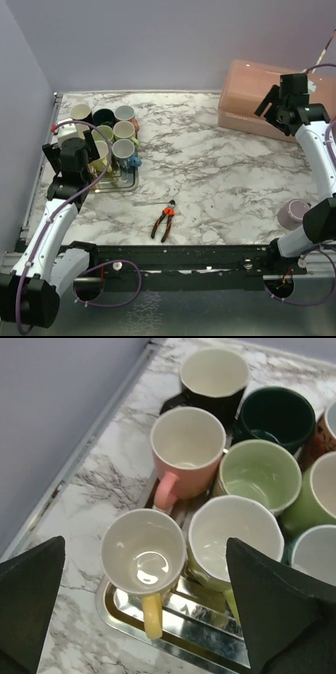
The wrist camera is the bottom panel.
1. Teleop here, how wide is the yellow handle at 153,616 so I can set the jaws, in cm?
Somewhere near 1.5 centimeters.
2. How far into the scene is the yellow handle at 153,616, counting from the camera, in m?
Looks like 0.237 meters.
